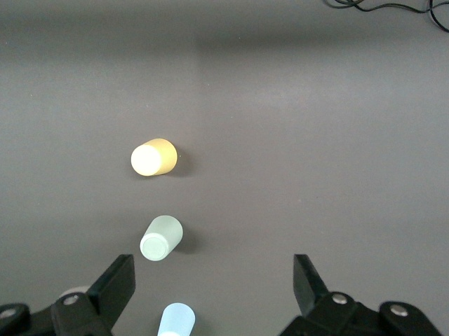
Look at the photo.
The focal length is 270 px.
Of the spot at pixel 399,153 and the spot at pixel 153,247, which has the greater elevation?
the spot at pixel 153,247
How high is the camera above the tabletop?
roughly 569mm
